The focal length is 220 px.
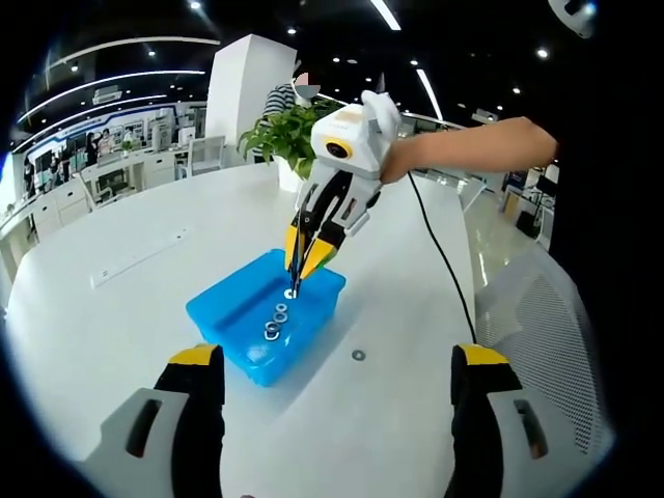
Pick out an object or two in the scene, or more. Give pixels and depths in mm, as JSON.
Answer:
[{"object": "container", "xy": [233, 311], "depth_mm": 259}, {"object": "washer", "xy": [358, 356], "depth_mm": 238}]

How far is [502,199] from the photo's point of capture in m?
4.120

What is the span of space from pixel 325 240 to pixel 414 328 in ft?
0.602

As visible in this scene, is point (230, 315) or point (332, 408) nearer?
point (332, 408)

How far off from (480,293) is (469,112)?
240.41 inches

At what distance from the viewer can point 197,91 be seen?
351.0 cm

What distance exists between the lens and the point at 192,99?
3.667 m

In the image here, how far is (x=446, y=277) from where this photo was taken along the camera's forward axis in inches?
16.15

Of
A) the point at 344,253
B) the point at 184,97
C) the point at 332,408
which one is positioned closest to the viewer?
the point at 332,408

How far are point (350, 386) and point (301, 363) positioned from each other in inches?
2.36

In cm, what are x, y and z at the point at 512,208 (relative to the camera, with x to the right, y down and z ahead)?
(412.7, -98.5, 385.3)

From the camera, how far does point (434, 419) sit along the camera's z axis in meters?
0.164

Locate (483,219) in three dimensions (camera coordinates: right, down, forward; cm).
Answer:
(306.6, -63.3, 377.2)

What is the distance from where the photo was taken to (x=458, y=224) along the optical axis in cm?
72.7

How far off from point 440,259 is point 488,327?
209 mm

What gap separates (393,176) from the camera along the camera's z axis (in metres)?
0.249

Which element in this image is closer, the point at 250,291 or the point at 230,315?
the point at 230,315

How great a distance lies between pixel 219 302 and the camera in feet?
0.780
